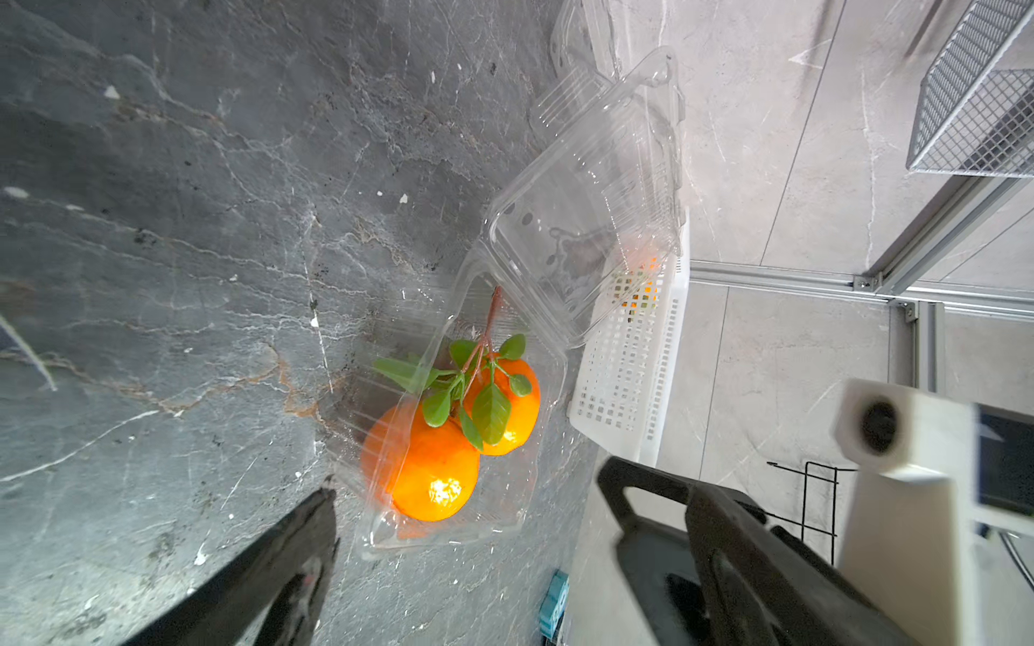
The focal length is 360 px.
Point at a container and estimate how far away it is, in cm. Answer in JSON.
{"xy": [533, 259], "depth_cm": 34.7}
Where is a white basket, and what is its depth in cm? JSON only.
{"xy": [622, 386], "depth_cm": 45.6}
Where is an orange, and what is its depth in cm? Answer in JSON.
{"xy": [432, 487], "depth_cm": 17.1}
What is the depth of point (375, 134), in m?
0.181
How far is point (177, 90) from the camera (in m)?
0.117
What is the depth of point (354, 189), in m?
0.175
